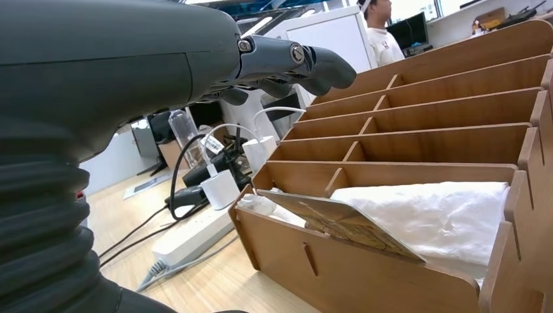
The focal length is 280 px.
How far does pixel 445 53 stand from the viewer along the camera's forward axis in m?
0.185

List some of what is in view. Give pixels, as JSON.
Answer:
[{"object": "patterned card", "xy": [340, 225]}, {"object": "organizer", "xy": [417, 140]}]

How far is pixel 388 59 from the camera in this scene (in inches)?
50.45
